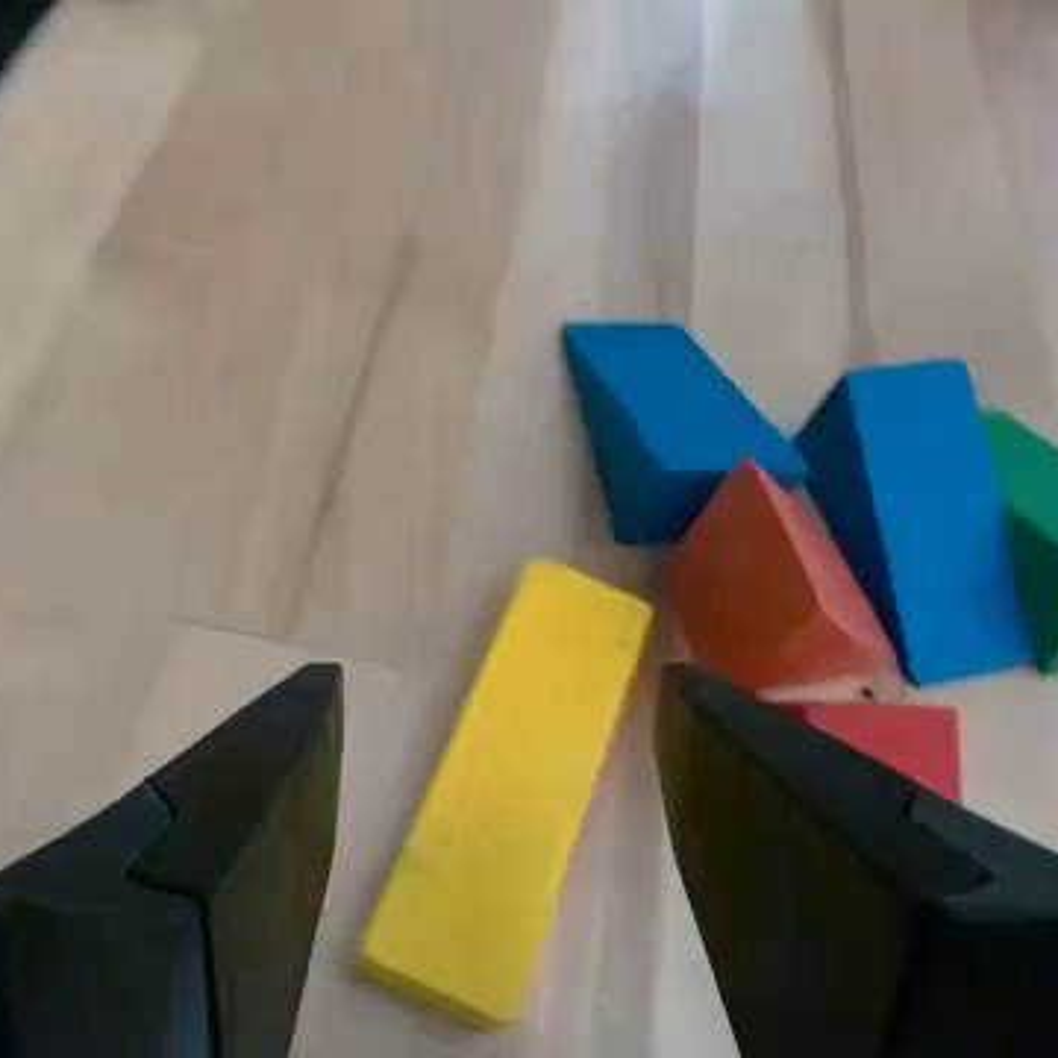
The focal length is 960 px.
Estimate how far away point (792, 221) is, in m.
0.257
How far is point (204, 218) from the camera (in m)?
0.228
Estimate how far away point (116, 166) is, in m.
0.234
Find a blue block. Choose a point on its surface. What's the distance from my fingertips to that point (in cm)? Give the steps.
Where the fingertips would meet: pixel (504, 697), depth ≈ 10.9 cm
Blue block: pixel (674, 424), depth ≈ 18.8 cm
Ahead = object depth - fingertip depth = 18.8 - 10.9 = 7.9 cm
Right of the fingertips ≈ 4.1 cm
Down from the fingertips ≈ -4.0 cm
Distance = sqrt(ahead^2 + right^2 + down^2) = sqrt(7.9^2 + 4.1^2 + (-4.0)^2) = 9.8 cm
